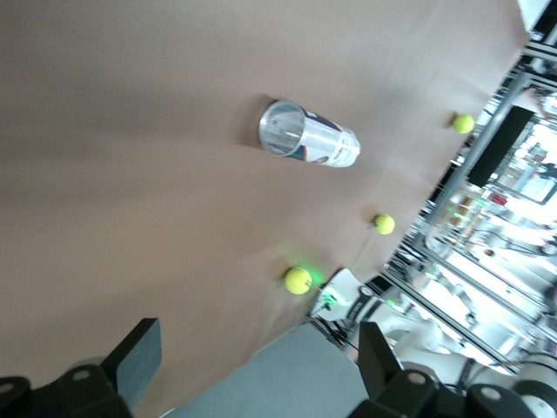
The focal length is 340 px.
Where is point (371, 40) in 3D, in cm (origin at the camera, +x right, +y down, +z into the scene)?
(15.2, -29.2, 56.8)

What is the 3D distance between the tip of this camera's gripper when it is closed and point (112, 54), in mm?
276

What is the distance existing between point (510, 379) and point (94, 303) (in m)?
0.899

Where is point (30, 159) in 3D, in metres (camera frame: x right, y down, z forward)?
(-0.220, -0.046, 0.293)

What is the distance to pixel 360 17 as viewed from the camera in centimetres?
51.5

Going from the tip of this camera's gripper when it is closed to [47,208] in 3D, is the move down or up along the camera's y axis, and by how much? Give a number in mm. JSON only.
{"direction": "up", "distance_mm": 66}

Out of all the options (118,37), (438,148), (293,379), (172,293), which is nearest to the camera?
(118,37)

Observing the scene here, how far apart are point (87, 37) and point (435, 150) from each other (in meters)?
1.222

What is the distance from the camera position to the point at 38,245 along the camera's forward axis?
13.42 inches

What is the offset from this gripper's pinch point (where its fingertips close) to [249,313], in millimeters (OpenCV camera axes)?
(-68, 187, 666)

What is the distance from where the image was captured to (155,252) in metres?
0.470

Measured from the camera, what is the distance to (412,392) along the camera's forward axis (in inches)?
3.85

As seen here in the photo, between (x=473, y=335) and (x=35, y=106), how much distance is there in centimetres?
185.5

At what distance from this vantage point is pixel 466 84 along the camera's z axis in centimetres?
107.9

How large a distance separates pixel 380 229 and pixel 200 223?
2.633 feet

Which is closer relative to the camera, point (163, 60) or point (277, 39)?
point (163, 60)

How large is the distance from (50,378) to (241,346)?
0.520 metres

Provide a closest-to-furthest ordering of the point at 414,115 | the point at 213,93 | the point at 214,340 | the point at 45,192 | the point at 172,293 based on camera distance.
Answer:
the point at 45,192 → the point at 213,93 → the point at 172,293 → the point at 214,340 → the point at 414,115

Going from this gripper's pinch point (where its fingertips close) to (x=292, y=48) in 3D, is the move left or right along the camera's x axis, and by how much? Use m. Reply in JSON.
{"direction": "right", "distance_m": 0.026}

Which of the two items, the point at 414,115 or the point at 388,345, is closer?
the point at 388,345

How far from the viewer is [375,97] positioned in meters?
0.692

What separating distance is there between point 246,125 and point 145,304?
31.0 centimetres

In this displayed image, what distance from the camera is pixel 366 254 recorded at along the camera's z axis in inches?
53.54

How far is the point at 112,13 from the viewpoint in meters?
0.277

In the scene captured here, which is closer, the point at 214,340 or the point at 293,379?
the point at 214,340

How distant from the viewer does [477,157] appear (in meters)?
2.072

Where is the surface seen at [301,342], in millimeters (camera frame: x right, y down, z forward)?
(73, 465, 1206)
